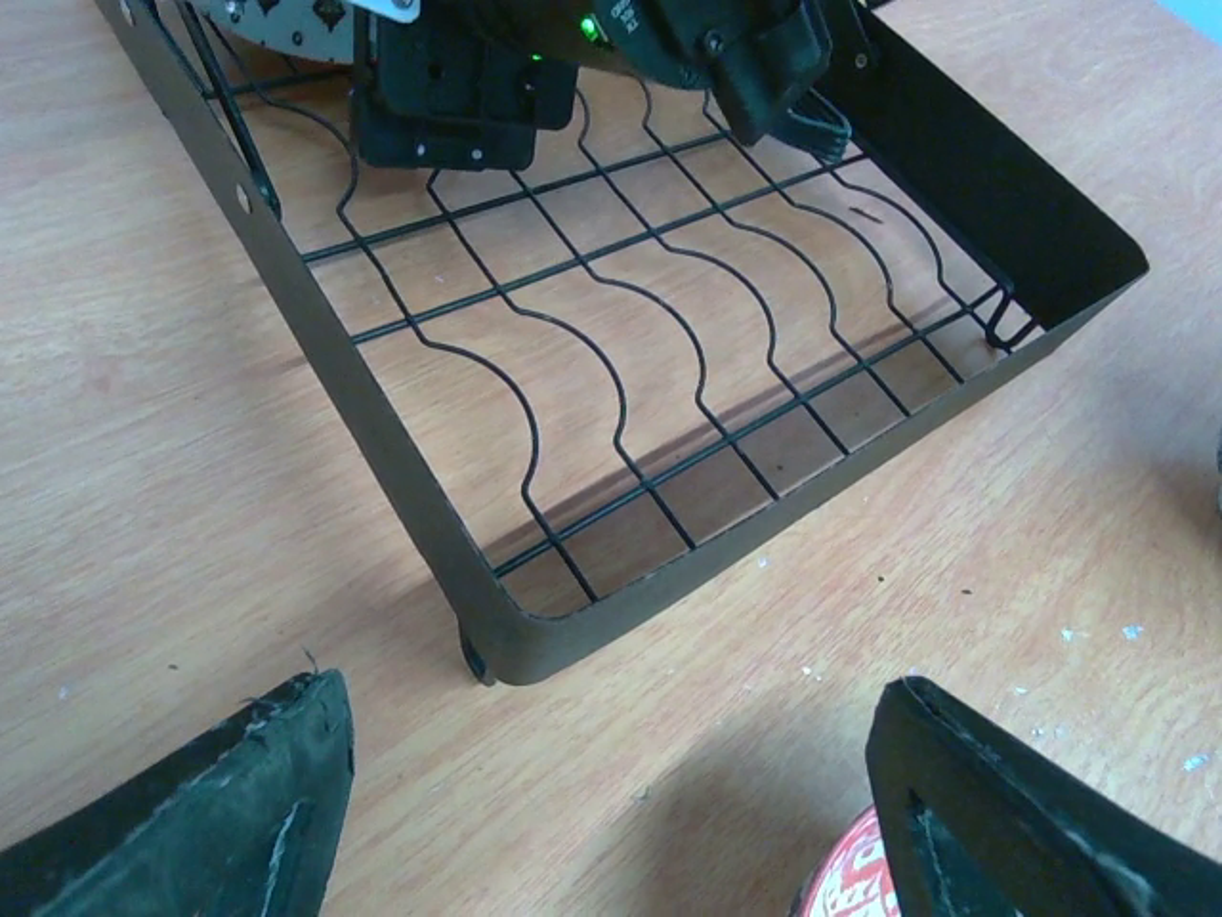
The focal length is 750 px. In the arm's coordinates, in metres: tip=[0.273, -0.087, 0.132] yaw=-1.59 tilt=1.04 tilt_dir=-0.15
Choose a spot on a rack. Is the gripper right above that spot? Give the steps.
Rack: pixel (694, 329)
Where the gripper would land: (510, 828)
Gap right in the image ≈ 0.059 m
Gap up in the image ≈ 0.184 m
Image right, in the arm's axes = (cos(yaw), sin(yaw)) = (cos(-1.59), sin(-1.59)) = (-0.019, -1.000)
Image up, in the arm's axes = (-sin(yaw), cos(yaw)) = (1.000, -0.019)
Move = gap right × image right + gap up × image up = 0.059 × (-0.019, -1.000) + 0.184 × (1.000, -0.019) = (0.183, -0.062) m
Target = tip + move = (0.273, -0.087) + (0.183, -0.062) = (0.456, -0.149) m
Length of the move = √(0.183² + (-0.062)²) = 0.193 m
Lined up (within 0.02 m)? 0.193 ≥ 0.02, so no
